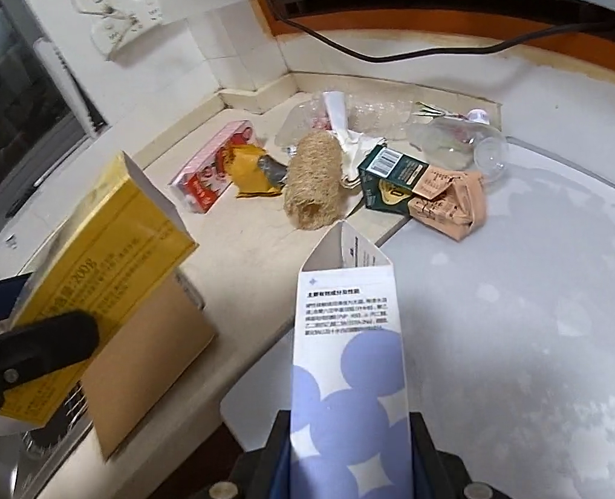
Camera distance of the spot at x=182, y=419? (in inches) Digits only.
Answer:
10.3
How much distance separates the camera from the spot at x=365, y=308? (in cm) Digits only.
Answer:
11.5
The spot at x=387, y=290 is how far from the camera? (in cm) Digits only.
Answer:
11.8
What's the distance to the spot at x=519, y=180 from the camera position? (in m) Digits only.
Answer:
0.308
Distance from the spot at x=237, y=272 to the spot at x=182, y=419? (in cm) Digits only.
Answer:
14.6
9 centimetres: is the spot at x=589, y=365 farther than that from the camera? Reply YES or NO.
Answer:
YES.
